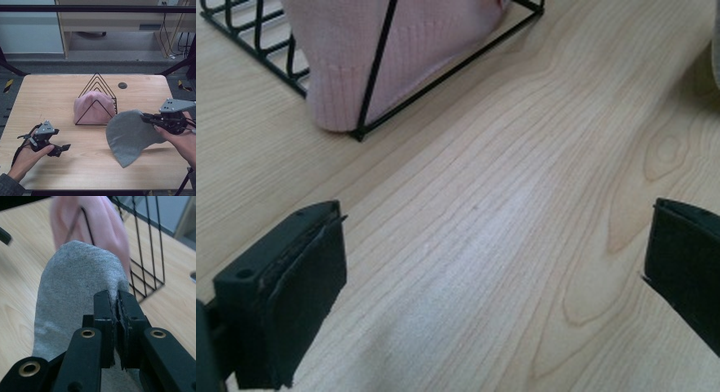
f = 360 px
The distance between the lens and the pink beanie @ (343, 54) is 0.162m.
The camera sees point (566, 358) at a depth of 0.144m.
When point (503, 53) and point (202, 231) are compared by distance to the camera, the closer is point (202, 231).
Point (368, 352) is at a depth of 0.140m.
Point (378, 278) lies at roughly 0.156m from the camera.
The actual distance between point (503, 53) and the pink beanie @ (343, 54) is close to 0.128m.
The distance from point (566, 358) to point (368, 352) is 0.080m.
